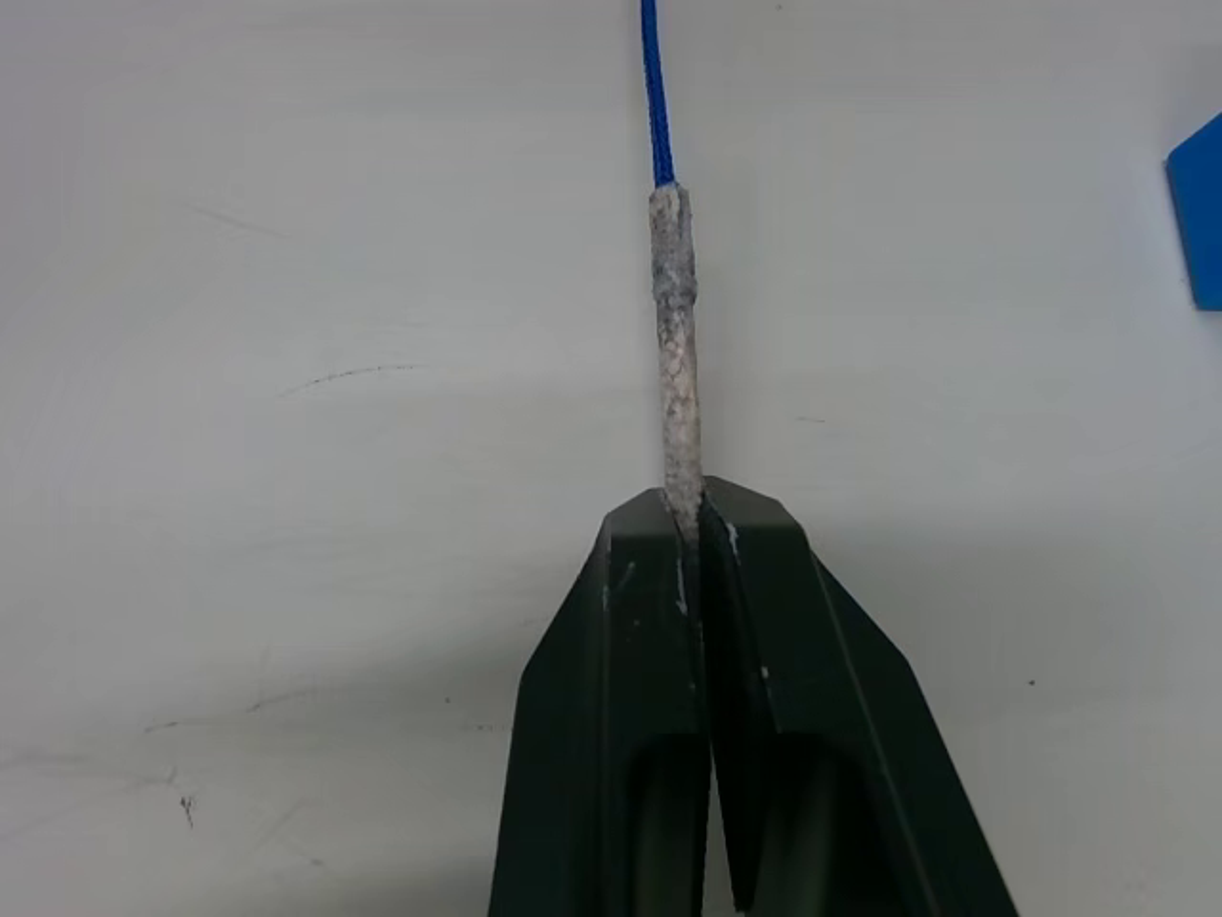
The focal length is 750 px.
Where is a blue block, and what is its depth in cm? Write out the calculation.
Position in the image: (1194, 163)
Opposite edges: (1194, 134), (1194, 297)
Size in pixels = 297 - 134 = 163 px
Actual size ≈ 2.7 cm
Depth = focal length * actual size / size in pixels = 750 * 2.7 / 163 = 12.4 cm
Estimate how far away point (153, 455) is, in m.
0.098
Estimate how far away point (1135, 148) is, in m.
0.130
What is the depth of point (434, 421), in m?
0.103
